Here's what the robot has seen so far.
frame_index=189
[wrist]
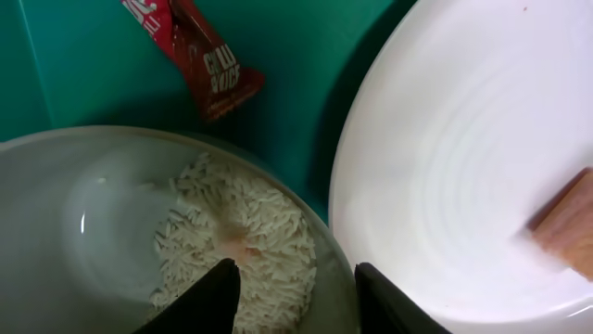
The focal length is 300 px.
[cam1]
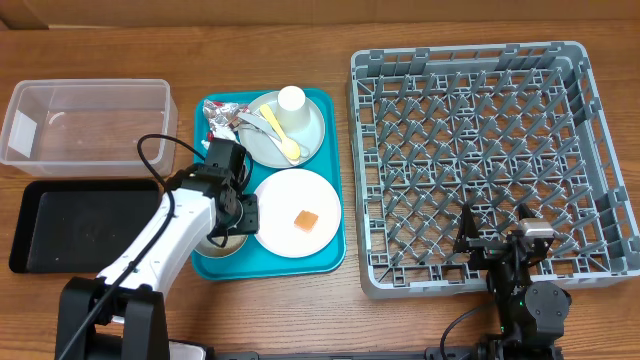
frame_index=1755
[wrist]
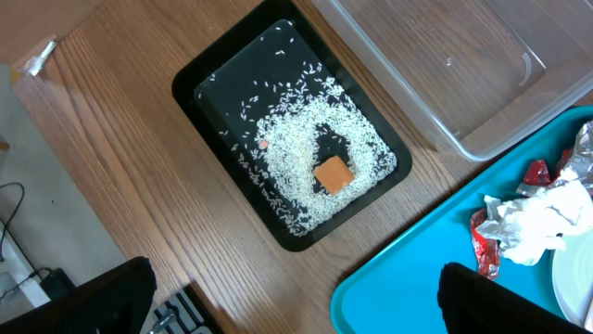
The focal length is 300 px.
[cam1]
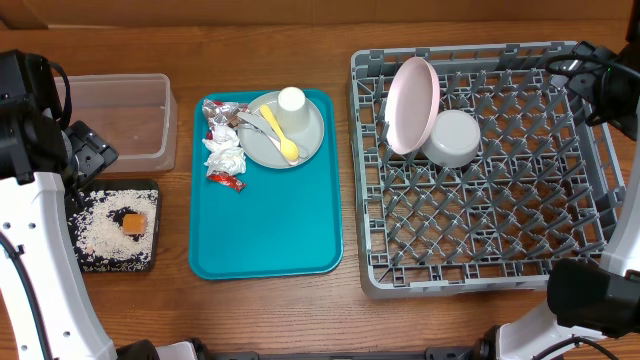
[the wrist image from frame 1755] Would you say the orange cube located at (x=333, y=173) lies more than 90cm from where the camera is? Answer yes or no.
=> No
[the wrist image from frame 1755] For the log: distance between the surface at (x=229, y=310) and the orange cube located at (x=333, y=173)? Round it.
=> About 24cm
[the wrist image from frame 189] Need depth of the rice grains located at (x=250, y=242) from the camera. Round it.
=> About 11cm
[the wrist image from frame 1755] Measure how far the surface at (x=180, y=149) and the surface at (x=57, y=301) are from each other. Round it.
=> About 37cm
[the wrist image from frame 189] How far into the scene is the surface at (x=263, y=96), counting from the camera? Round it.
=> About 11cm
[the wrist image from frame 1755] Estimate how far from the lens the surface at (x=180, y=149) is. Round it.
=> About 42cm
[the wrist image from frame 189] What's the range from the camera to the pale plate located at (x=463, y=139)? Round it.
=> About 12cm
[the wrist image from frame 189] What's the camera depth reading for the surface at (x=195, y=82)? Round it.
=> About 10cm
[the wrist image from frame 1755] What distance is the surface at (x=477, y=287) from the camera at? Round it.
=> About 8cm
